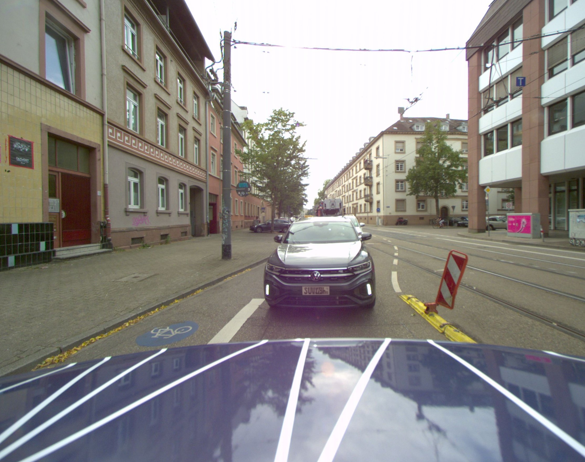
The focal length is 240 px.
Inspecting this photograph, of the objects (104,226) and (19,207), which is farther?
(104,226)

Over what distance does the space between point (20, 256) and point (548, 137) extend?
2369cm

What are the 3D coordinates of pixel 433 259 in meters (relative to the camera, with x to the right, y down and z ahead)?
(5.22, 1.04, 8.53)

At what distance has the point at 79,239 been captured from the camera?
28.0ft

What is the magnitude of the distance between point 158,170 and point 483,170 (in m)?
22.5

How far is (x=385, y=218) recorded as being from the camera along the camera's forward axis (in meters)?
37.7

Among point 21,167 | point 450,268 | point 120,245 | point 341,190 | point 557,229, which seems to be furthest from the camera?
point 341,190

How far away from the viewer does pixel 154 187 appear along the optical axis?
1225 cm

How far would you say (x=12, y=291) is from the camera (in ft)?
17.5

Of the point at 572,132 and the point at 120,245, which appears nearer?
the point at 120,245

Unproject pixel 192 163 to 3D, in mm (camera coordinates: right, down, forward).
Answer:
(-6645, -4597, 16435)

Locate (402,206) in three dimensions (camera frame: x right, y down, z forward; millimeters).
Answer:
(18049, -4057, 37661)

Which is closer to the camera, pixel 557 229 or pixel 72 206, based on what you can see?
pixel 72 206

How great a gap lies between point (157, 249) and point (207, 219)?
7.32 m

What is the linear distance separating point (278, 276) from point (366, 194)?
155 ft

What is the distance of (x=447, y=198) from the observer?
37147 millimetres

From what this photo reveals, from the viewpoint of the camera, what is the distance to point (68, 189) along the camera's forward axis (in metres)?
8.06

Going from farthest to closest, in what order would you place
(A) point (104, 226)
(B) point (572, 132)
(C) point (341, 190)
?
1. (C) point (341, 190)
2. (B) point (572, 132)
3. (A) point (104, 226)

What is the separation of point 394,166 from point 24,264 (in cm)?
4007

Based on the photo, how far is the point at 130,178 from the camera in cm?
1129

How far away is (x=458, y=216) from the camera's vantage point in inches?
1468

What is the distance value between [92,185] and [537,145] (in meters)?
22.4

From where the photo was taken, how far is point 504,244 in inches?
513
